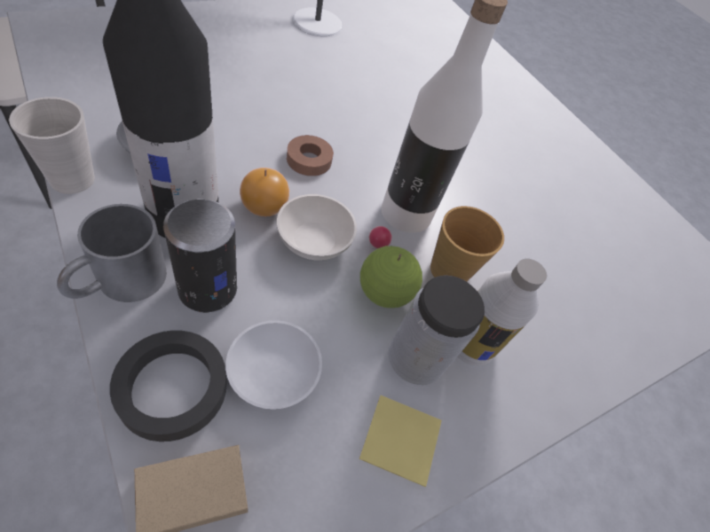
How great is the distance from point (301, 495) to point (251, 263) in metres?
0.270

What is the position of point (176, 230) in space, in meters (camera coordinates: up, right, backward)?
(0.033, -0.167, -0.445)

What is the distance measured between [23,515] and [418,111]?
4.362ft

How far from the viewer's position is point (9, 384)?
132.4 centimetres

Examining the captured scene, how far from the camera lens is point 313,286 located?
583 mm

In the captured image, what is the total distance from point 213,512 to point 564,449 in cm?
139.9

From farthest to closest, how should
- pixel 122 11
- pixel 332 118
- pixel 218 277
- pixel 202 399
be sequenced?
pixel 332 118 → pixel 218 277 → pixel 202 399 → pixel 122 11

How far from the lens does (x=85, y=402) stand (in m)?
1.333

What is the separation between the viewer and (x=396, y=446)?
484 mm

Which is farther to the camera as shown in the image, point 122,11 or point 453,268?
point 453,268

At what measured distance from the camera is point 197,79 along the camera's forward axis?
1.418ft

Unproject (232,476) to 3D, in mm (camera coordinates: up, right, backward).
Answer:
(-188, -110, -424)

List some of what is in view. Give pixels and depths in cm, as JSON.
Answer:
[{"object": "cup", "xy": [59, 151], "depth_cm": 53.6}, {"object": "jar", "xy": [436, 329], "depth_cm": 43.8}, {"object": "can", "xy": [202, 254], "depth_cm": 44.5}, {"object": "ball", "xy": [380, 237], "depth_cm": 61.3}]

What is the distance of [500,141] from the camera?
826mm

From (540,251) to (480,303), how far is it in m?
0.285

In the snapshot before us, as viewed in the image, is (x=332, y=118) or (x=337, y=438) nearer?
(x=337, y=438)

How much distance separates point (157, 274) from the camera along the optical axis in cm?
52.4

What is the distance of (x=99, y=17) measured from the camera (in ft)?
2.712
